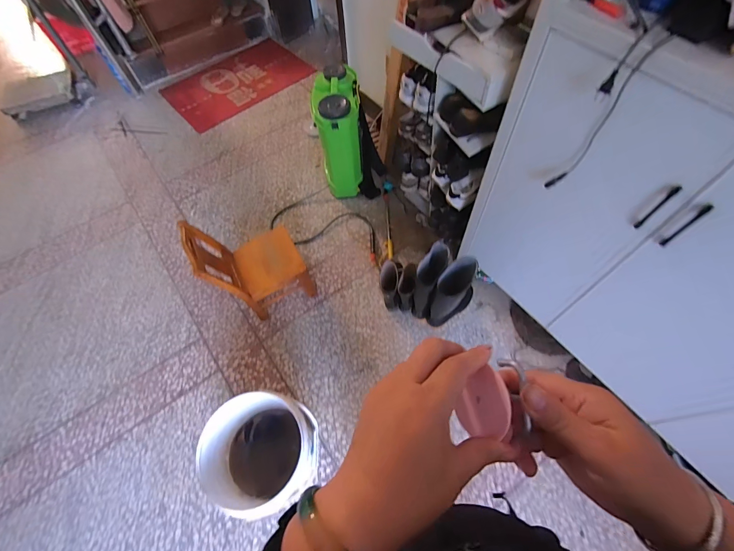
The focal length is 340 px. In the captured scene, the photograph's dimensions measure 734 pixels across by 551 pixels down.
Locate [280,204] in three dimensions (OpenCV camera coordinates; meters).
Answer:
(-0.438, -0.356, 1.732)

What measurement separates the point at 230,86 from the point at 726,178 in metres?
2.435

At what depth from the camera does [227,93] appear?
215.0cm

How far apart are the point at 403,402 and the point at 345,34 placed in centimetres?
207.2

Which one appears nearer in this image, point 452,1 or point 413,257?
point 452,1

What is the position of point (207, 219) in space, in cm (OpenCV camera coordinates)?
(-78.8, -27.8, 169.7)

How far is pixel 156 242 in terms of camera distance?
1.638 meters

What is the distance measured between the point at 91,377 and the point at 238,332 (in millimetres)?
597

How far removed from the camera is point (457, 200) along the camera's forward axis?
49.23 inches

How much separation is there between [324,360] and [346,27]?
5.427 feet

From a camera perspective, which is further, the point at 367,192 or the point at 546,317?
the point at 367,192

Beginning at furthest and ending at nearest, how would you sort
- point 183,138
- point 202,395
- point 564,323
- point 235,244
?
point 183,138 → point 235,244 → point 202,395 → point 564,323

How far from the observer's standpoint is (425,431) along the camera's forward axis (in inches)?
7.44

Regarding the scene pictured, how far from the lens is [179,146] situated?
1932 millimetres

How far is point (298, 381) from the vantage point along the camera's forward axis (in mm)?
1298

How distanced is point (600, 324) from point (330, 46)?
2.205 m

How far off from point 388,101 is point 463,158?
63.6 centimetres

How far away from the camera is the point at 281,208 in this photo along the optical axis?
1724 mm

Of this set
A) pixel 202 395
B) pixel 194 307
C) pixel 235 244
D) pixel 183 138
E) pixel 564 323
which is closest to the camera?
pixel 564 323

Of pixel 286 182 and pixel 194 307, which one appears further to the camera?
pixel 286 182

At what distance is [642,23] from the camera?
1.954ft

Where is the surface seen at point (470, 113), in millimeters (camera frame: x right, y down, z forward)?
(305, -476, 1007)

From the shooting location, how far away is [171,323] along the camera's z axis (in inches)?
56.84
